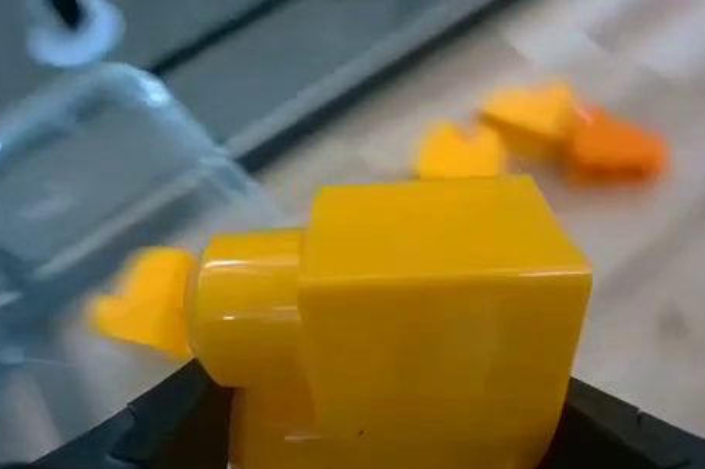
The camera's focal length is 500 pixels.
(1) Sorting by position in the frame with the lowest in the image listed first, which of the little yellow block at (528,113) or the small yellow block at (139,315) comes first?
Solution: the small yellow block
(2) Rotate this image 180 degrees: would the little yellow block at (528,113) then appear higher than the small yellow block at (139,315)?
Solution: no
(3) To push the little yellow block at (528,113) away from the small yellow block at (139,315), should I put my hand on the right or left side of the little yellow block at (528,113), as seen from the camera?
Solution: left
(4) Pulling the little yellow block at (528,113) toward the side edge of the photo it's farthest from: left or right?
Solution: left
